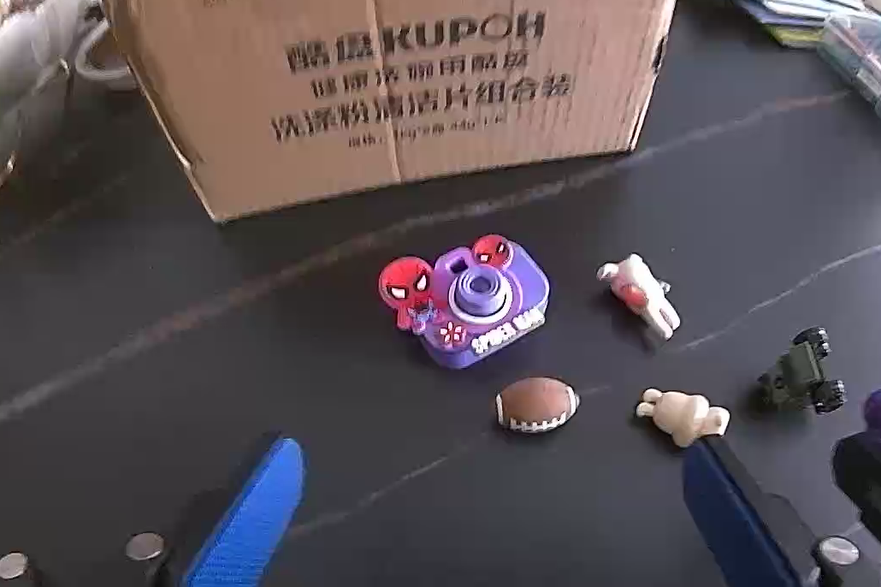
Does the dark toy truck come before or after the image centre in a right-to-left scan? before
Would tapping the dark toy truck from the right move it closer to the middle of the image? yes
